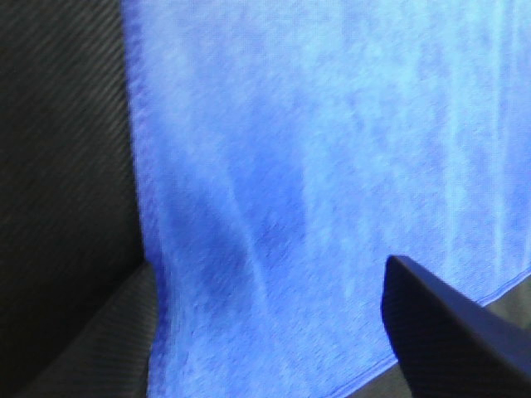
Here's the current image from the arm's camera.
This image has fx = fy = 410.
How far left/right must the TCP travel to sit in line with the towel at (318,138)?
Right 22 millimeters
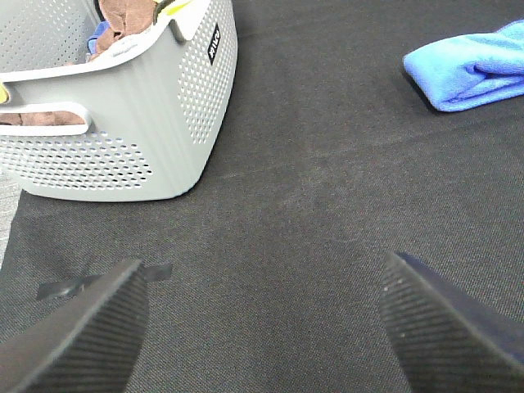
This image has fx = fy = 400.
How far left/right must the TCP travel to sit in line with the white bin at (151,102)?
Left 91 millimeters
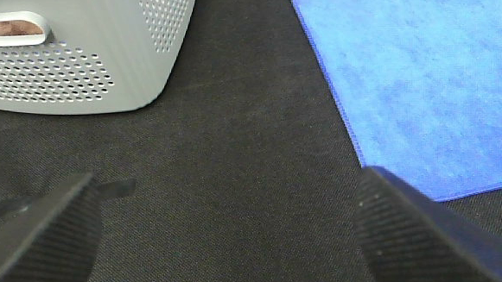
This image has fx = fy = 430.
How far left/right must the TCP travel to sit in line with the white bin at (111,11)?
Left 90 millimeters
